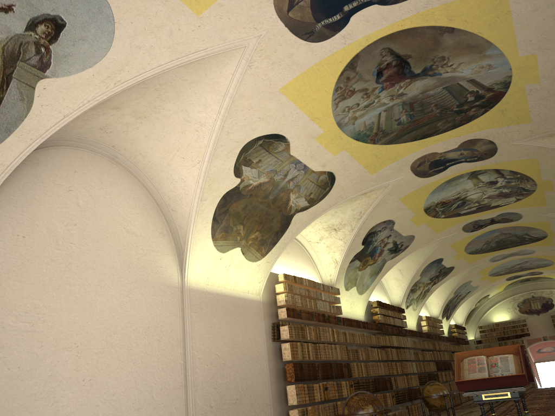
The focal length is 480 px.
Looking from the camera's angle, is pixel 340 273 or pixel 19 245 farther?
pixel 340 273

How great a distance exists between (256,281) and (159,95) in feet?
20.2

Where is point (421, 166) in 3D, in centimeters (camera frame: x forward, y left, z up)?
(1432, -430, 152)

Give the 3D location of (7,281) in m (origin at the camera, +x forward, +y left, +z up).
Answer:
(7.34, 4.13, -0.97)

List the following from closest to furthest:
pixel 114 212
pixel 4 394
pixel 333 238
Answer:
pixel 4 394, pixel 114 212, pixel 333 238

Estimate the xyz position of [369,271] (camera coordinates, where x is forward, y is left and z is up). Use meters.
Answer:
(19.16, -3.68, -2.13)

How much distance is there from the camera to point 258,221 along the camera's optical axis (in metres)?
12.4

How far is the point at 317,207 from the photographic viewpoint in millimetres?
13846

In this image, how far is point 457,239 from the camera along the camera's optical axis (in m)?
21.9

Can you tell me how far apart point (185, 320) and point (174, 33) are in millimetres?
5941

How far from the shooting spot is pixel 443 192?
54.3 ft

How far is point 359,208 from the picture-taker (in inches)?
616

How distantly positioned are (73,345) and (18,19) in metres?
5.05

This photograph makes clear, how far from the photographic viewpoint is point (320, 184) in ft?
42.9

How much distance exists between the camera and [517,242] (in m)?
24.5

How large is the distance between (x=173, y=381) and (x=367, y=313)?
12382 mm

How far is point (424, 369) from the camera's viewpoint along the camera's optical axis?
23557 mm

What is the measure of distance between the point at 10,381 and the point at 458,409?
68.4 feet

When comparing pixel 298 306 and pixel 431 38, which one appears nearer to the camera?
pixel 431 38

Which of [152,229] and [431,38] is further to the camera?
[152,229]

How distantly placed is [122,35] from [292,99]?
379 centimetres

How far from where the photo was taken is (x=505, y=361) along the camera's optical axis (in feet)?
30.0

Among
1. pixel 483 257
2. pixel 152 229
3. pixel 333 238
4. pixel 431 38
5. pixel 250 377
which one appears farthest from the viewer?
pixel 483 257
